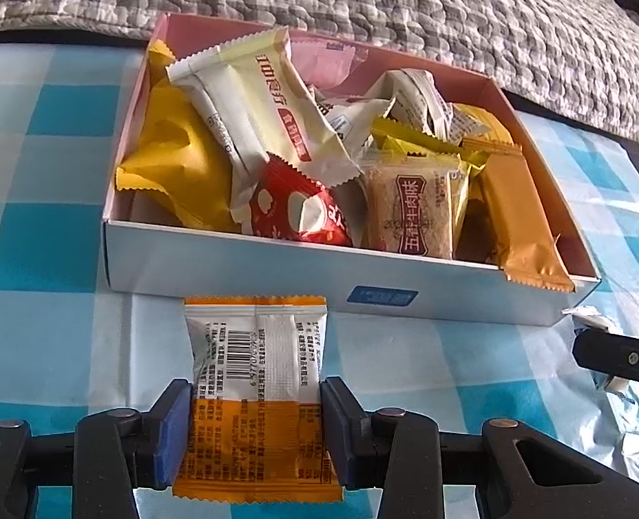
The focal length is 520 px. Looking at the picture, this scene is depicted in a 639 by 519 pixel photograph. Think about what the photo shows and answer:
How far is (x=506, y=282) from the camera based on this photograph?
24.2 centimetres

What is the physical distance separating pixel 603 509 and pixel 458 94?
0.358 meters

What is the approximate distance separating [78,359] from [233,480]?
10.9 centimetres

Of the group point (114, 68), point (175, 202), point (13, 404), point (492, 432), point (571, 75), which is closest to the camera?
point (492, 432)

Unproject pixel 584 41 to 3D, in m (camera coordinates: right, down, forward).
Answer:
(0.306, -0.244, 0.490)

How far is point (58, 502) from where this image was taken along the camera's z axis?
155mm

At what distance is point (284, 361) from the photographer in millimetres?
146

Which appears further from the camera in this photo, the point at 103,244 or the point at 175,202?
the point at 175,202

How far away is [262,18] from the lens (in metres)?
0.367

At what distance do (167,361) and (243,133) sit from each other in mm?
107

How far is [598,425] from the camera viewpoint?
24.8 centimetres

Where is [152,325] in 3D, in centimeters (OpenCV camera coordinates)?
(-7.4, 2.9, 21.9)

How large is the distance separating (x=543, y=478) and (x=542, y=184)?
261 millimetres

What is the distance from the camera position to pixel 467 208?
0.268m

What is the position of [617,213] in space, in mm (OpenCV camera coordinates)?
(263, -41, 396)

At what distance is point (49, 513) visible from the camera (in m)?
0.151

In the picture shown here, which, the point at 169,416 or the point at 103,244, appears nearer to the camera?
the point at 169,416

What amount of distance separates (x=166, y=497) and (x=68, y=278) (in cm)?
11.2

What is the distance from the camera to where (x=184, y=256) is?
20.5 cm

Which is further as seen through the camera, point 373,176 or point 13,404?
point 373,176

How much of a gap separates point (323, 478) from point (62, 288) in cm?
15.6

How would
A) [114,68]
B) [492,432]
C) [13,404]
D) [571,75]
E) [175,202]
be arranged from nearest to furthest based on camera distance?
1. [492,432]
2. [13,404]
3. [175,202]
4. [114,68]
5. [571,75]

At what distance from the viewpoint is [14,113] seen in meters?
0.274
